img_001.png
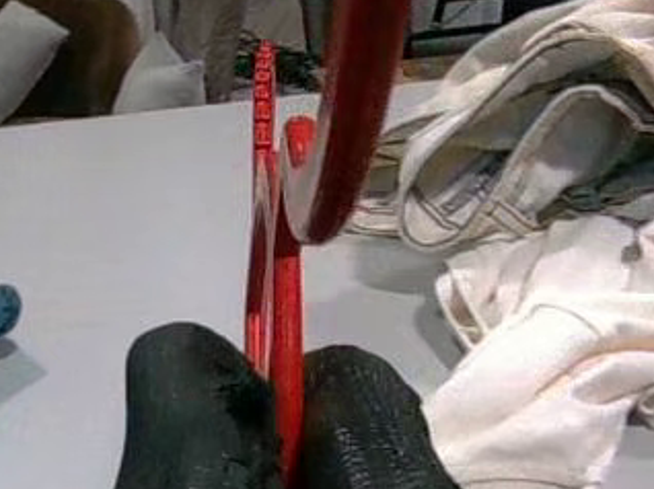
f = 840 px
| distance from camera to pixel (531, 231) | 0.444 meters |
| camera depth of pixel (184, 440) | 0.068 meters |
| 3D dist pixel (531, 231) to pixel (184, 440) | 0.393 meters |
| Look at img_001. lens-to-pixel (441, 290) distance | 0.410 meters |
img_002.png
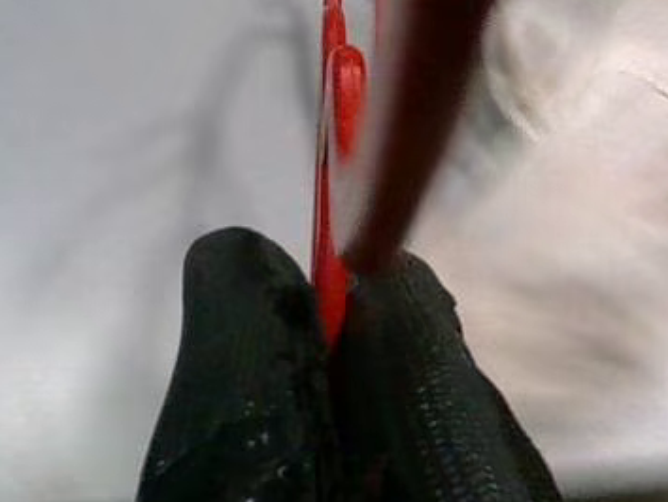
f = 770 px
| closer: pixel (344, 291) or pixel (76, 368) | pixel (344, 291) |
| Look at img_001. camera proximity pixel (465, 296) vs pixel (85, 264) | pixel (465, 296) |
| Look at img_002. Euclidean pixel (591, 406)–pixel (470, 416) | 0.125 meters |
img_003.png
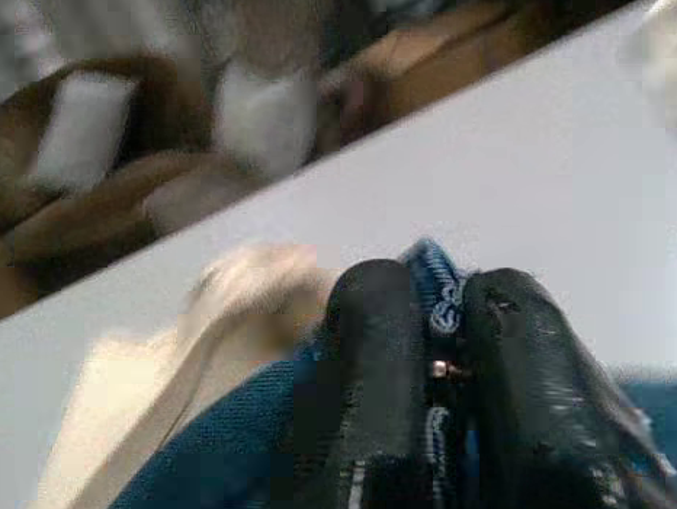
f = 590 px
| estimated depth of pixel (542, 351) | 0.069 meters |
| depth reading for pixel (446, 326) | 0.088 meters |
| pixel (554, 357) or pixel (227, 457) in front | pixel (554, 357) |
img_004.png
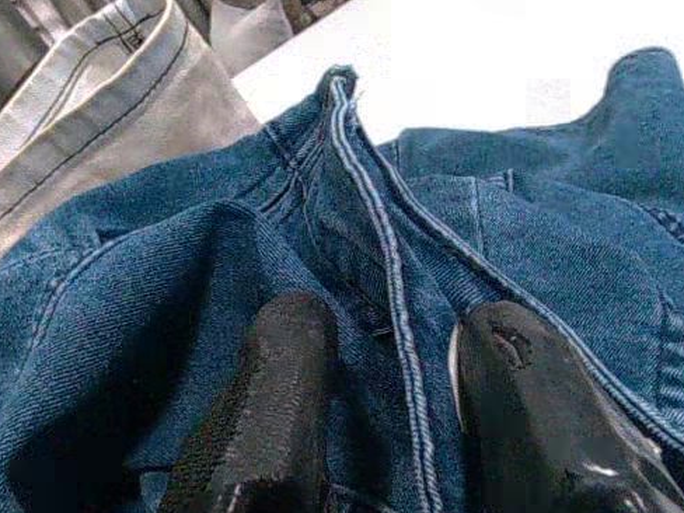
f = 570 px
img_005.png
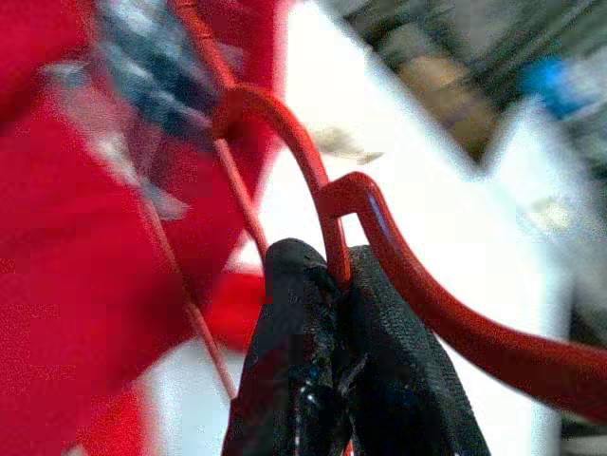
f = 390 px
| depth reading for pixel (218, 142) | 0.118 meters |
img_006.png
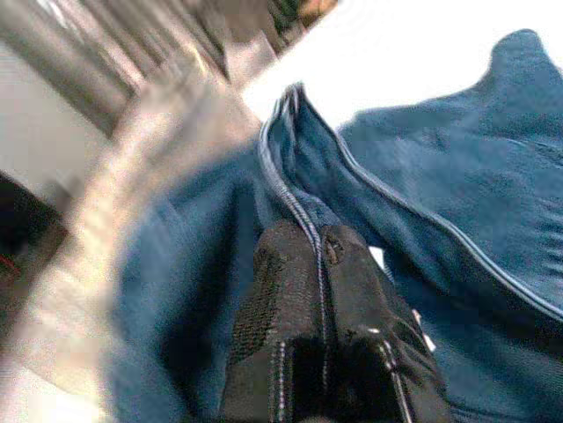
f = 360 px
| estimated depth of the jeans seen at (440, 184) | 0.159 meters |
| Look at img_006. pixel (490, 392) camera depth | 0.115 meters |
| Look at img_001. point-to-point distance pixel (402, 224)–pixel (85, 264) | 0.204 meters |
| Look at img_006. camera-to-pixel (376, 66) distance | 0.433 meters |
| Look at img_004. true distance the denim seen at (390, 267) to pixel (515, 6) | 0.449 meters |
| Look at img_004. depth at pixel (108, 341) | 0.107 meters |
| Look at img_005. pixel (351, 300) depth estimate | 0.073 meters |
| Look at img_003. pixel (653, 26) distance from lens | 0.624 meters |
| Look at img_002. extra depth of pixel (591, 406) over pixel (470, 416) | 0.114 meters |
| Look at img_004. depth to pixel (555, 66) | 0.375 meters |
